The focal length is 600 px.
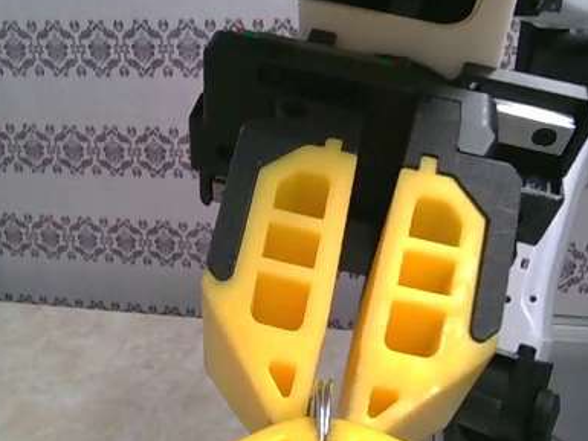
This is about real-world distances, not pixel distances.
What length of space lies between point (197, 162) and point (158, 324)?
0.653m

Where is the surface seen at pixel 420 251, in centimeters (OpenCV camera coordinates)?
(2.5, 0.6, 12.0)

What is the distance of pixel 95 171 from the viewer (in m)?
0.836

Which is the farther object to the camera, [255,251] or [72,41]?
[72,41]

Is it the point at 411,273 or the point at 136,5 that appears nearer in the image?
the point at 411,273

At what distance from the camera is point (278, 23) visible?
71.4cm

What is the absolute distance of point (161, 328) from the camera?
0.775 m

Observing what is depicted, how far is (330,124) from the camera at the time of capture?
5.37 inches

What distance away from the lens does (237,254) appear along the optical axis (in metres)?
0.119

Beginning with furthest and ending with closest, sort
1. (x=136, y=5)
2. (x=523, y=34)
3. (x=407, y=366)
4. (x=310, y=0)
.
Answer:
(x=136, y=5) → (x=523, y=34) → (x=310, y=0) → (x=407, y=366)

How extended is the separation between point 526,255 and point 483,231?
34.2 cm

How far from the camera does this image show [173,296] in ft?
2.879

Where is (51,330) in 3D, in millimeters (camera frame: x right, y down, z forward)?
(-312, 142, 779)

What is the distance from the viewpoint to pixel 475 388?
43.6 cm

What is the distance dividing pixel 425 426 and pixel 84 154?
2.591 ft

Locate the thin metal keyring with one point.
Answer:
[321, 409]

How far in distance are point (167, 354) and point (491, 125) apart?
2.112 ft

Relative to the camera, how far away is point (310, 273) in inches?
4.63
